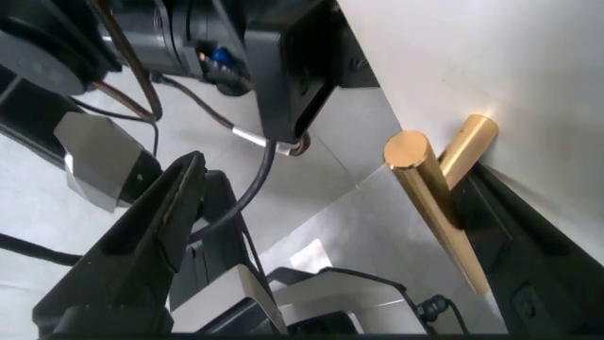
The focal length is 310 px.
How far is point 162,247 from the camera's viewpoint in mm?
83

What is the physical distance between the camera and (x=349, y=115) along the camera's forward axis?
705 mm

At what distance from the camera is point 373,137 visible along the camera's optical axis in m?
0.775

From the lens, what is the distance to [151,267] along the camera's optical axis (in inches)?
3.13

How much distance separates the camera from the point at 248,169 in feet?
2.459

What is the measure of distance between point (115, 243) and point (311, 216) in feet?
2.930

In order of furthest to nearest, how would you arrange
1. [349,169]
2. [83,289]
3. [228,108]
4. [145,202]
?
[349,169] > [228,108] > [145,202] > [83,289]

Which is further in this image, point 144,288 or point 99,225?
point 99,225

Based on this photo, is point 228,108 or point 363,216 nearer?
point 228,108

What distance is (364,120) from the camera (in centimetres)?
72.8

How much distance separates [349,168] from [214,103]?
0.398 metres

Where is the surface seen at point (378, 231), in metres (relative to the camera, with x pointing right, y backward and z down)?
(0.201, -0.803, 0.161)

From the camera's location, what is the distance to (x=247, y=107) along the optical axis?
63.1cm

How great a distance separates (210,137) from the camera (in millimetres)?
660

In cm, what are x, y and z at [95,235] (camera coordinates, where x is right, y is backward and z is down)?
(-49.2, -74.0, 15.9)

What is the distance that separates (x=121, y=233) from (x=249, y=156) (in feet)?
2.128

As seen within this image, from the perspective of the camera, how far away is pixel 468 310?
604mm

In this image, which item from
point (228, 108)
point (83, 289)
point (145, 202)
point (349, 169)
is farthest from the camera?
point (349, 169)

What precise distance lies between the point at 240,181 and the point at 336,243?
32.5 cm

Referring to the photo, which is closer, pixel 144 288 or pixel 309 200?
pixel 144 288

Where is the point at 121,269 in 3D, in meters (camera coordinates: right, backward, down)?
(-0.041, -0.070, 0.023)

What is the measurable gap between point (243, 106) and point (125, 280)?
58.4 centimetres

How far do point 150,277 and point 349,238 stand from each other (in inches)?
31.94
